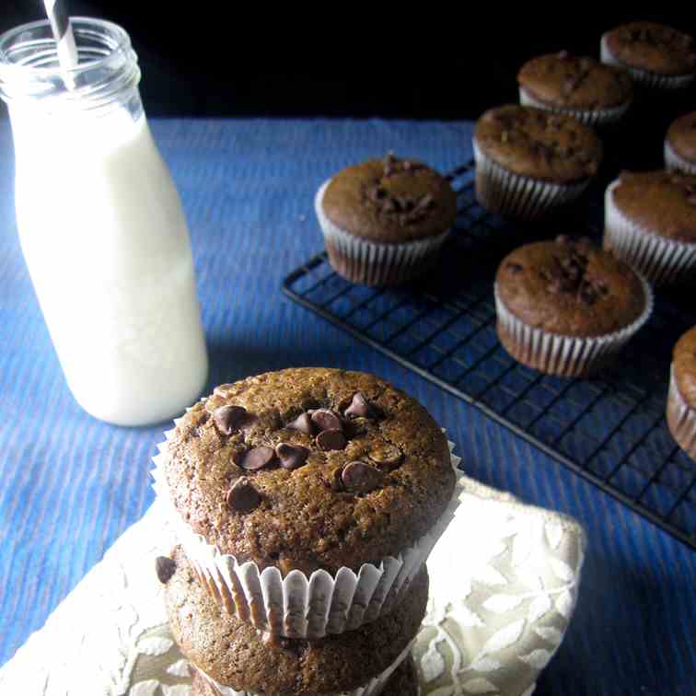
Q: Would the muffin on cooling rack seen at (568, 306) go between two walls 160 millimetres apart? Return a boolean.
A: true
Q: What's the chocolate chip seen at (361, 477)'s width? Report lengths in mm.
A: 10 millimetres
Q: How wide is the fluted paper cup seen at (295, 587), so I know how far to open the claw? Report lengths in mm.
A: 61 millimetres
